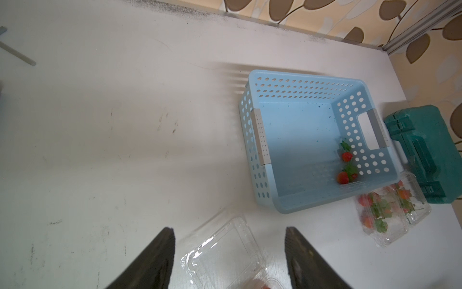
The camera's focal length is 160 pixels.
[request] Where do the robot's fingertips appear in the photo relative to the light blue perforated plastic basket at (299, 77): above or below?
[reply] Below.
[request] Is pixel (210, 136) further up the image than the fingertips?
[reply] Yes.
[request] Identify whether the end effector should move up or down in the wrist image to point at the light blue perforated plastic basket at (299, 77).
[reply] Up.
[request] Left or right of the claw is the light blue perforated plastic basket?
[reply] Right.
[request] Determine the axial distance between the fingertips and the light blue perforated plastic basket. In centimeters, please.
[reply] ~26.1 cm.
